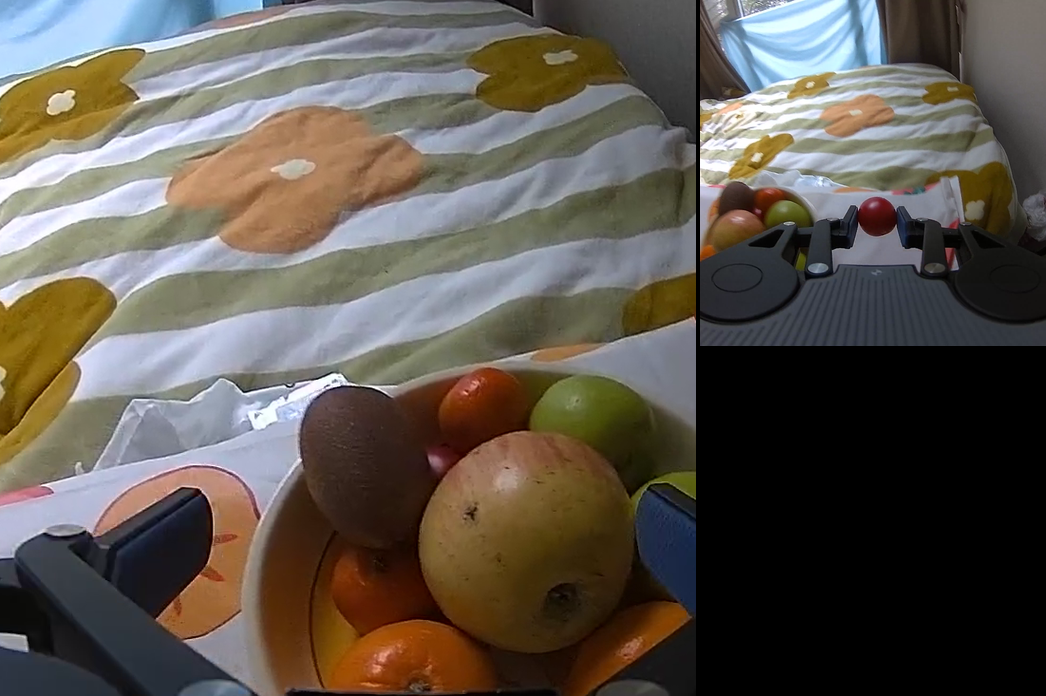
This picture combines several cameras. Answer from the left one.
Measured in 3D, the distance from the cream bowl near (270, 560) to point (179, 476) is 3.5 inches.
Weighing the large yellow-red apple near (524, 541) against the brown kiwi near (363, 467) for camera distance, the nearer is the large yellow-red apple.
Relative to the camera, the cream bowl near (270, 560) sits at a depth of 9.8 inches.
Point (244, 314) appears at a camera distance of 25.6 inches.
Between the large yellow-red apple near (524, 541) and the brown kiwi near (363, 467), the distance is 2.6 inches.
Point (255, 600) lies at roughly 9.3 inches from the camera.
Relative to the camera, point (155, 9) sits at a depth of 52.9 inches.
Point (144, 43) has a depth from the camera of 42.1 inches.
